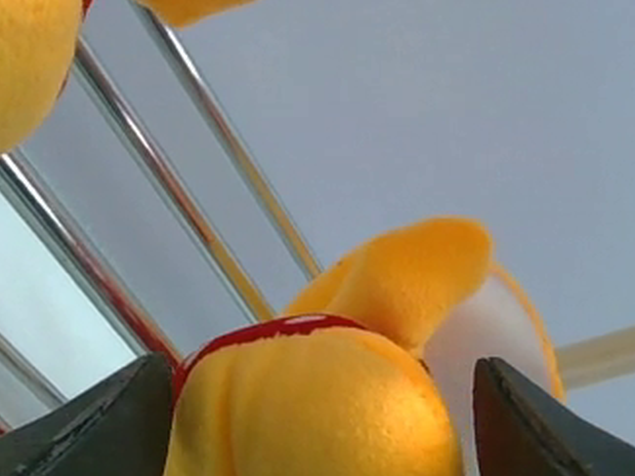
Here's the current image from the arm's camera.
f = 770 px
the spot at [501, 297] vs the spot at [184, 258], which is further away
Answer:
The spot at [184, 258].
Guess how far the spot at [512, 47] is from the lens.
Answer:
I'd estimate 42.5 centimeters.
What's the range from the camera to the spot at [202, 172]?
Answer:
49.7 centimeters, roughly.
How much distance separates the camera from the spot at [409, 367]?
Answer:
Close to 13.1 centimeters.
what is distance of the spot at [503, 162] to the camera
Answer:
About 46.4 centimeters.
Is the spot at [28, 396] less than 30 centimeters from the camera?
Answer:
no
